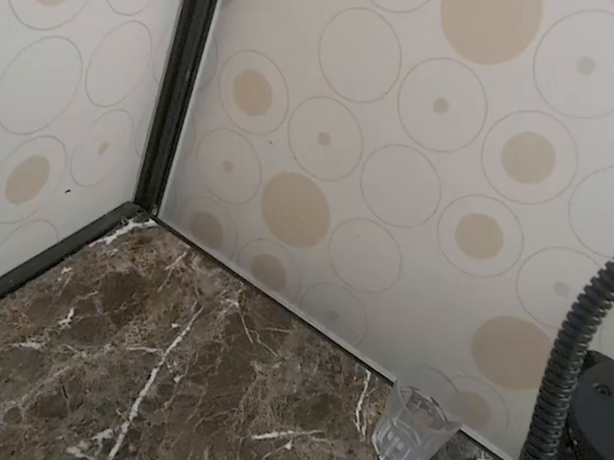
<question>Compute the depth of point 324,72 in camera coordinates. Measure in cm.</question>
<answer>approx. 71.8 centimetres</answer>
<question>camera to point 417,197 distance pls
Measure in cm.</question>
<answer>approx. 73.2 centimetres</answer>
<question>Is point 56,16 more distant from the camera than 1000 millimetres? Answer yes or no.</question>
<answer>no</answer>
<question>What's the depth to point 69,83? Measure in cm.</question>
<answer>approx. 64.5 centimetres</answer>
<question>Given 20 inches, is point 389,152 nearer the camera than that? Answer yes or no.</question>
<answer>no</answer>
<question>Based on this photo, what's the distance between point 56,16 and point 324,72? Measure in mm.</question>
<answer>approx. 296 millimetres</answer>
